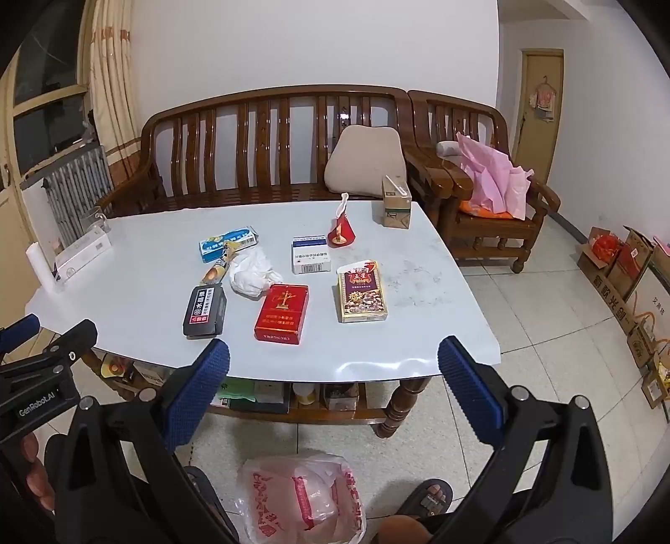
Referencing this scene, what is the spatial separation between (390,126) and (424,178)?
578 mm

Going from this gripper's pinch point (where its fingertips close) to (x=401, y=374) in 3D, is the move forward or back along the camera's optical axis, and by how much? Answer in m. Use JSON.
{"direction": "forward", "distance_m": 0.151}

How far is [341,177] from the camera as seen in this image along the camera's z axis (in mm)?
1215

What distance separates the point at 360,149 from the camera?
119.4cm

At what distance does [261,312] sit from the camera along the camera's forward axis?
32.2cm

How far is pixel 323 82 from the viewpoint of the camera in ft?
3.92

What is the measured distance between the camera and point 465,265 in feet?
4.26

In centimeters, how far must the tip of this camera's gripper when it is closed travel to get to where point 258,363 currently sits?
20.2

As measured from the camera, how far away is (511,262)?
132.6 centimetres

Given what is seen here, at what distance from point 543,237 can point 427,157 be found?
145.5cm

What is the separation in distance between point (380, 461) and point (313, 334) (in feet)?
1.80

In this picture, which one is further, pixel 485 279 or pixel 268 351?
pixel 485 279

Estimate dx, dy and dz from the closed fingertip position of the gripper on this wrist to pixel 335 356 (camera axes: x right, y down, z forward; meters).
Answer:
(-0.001, 0.069, 0.169)

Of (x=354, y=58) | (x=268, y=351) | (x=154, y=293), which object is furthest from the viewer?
(x=354, y=58)

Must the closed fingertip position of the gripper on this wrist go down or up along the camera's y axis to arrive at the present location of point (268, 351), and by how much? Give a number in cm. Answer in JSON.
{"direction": "down", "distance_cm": 6.6}

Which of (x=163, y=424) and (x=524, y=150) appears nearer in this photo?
(x=163, y=424)

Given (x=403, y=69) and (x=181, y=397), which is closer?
(x=181, y=397)

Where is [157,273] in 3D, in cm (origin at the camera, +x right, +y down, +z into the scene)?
(-35.2, 0.8, 42.2)

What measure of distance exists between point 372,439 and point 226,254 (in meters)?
0.64

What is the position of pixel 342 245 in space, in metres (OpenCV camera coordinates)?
(0.013, -0.044, 0.479)

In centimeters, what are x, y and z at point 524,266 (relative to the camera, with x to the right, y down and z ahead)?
(108.9, -1.5, 120.1)

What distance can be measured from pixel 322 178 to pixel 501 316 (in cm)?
116.5

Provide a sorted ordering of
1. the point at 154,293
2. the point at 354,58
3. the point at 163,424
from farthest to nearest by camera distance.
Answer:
the point at 354,58 → the point at 154,293 → the point at 163,424

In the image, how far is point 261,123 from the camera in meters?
1.27

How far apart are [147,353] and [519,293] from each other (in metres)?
1.49

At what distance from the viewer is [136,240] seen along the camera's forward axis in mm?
521

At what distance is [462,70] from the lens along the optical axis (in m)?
1.09
